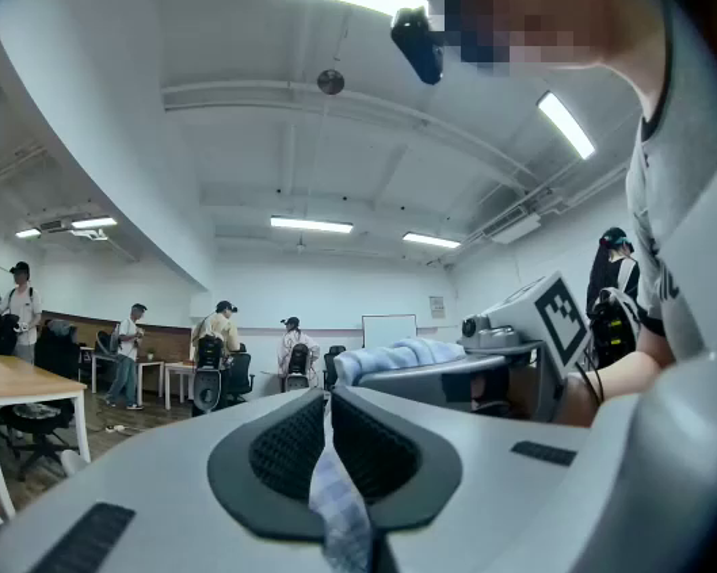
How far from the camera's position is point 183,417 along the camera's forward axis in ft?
6.030

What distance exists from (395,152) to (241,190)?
221.7 cm

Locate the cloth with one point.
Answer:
(334, 492)

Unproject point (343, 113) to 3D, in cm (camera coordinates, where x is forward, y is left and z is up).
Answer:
(174.5, 9.1, 179.6)

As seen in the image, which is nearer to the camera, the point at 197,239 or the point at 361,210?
the point at 197,239

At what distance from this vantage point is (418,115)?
1.816 m

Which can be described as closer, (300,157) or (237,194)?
(300,157)

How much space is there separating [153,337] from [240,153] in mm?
3526

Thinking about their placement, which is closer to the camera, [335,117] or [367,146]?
[335,117]

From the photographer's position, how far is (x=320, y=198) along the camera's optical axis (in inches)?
118.65

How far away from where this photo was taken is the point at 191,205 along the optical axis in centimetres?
211.1

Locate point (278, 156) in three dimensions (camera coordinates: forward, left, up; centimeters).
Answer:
(217.4, 94.9, 164.9)

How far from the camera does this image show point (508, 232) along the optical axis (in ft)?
11.166

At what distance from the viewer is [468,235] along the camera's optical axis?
401.9cm

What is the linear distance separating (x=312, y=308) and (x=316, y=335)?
0.521 metres

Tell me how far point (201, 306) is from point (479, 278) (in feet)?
18.952

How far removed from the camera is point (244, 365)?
289.6 centimetres

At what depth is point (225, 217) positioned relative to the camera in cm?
287.4
